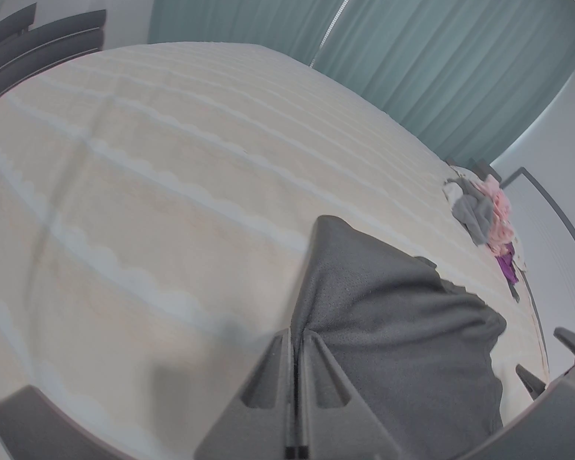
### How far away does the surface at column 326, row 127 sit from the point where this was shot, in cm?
33.1cm

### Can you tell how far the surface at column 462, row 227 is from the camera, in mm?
388mm

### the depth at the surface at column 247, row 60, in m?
0.477m

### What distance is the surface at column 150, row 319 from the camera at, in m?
0.083m

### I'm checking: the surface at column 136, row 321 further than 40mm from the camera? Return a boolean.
True

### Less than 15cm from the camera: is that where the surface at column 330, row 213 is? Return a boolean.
False

